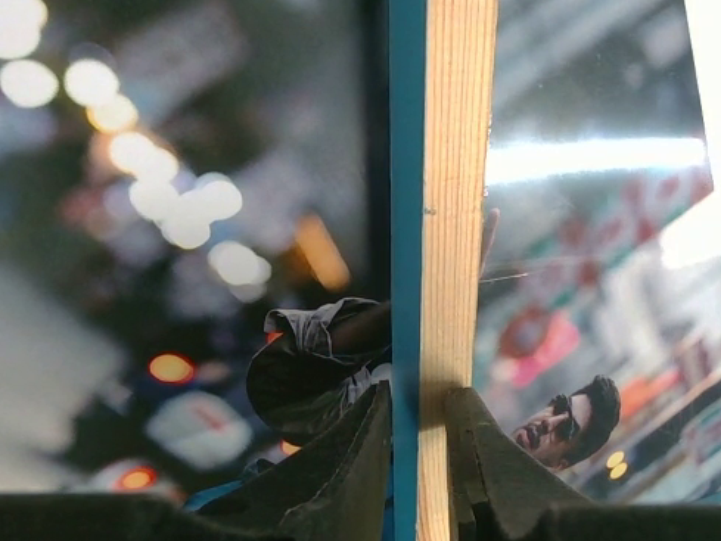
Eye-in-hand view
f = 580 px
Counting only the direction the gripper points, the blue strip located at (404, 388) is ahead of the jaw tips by 8mm.
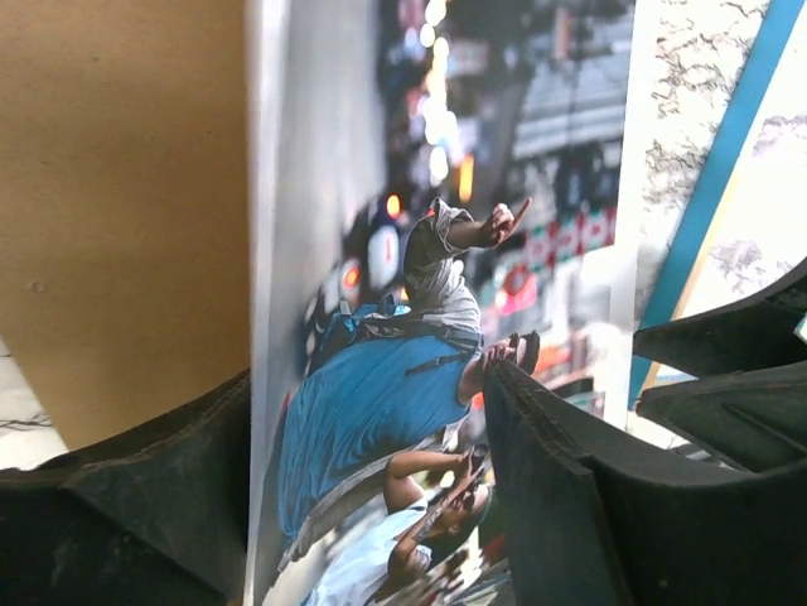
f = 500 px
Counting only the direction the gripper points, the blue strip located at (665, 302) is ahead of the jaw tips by 154mm.
